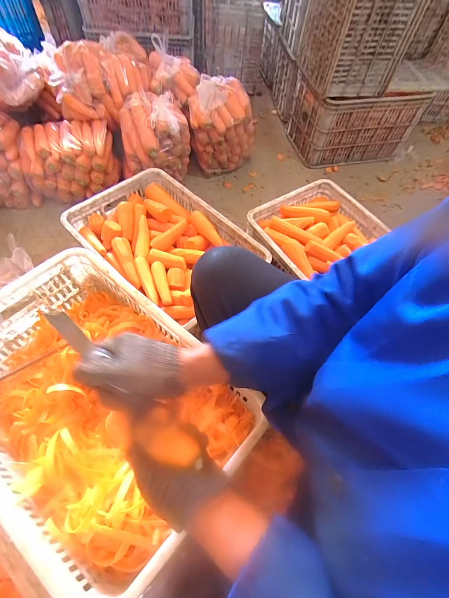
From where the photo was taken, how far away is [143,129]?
1135mm

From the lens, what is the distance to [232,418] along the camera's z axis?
21.71 inches

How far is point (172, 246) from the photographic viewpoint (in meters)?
0.897

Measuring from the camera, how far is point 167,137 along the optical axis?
46.28 inches

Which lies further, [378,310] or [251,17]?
[251,17]

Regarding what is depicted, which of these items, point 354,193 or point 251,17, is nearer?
point 354,193

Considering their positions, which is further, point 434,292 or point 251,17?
point 251,17

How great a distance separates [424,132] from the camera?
1.844 metres

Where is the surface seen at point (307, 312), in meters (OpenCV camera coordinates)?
(0.101, 0.021, 0.347)

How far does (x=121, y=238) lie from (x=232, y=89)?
833 millimetres

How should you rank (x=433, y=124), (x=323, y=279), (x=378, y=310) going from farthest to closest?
(x=433, y=124)
(x=323, y=279)
(x=378, y=310)

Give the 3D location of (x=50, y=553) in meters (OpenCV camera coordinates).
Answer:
(-0.268, 0.396, 0.393)

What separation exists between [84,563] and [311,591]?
412 mm

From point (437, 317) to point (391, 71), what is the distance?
1.341m

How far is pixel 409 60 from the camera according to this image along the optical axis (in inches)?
54.98

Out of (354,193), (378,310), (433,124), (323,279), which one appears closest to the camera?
(378,310)

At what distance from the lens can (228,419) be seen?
549 millimetres

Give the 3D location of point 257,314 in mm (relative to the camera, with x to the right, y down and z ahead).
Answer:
(43, 25, 371)

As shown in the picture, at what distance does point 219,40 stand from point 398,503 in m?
2.427

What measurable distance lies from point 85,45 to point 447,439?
1.594 m

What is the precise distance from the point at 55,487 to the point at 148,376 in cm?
38.1

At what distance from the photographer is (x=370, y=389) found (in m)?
0.237

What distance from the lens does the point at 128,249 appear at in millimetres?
825
